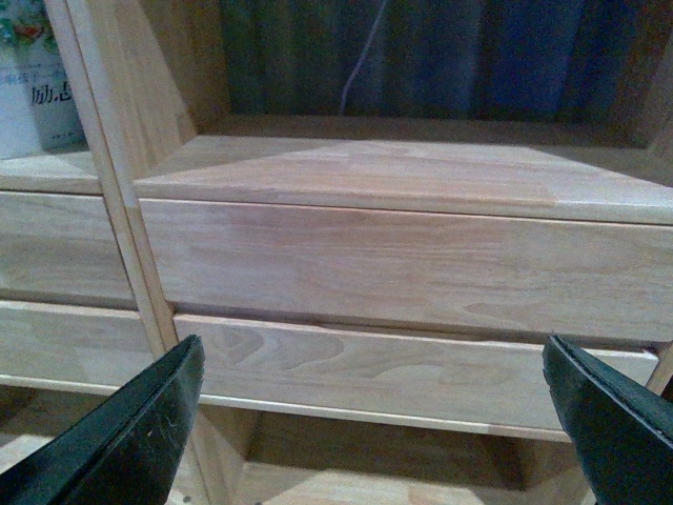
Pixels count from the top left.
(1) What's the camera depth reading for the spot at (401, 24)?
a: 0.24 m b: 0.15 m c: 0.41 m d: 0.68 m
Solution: d: 0.68 m
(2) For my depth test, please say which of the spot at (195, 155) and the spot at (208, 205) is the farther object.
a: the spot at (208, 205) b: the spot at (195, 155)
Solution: b: the spot at (195, 155)
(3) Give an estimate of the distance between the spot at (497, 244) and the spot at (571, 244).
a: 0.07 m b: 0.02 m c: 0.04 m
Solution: a: 0.07 m
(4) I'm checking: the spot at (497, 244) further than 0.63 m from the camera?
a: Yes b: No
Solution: b: No
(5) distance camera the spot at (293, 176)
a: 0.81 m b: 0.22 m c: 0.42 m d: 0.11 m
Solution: c: 0.42 m
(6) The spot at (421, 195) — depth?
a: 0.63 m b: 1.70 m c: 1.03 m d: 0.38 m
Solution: d: 0.38 m
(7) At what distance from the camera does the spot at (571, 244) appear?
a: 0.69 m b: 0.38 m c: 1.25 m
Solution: b: 0.38 m
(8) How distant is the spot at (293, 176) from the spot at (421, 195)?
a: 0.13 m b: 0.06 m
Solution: a: 0.13 m
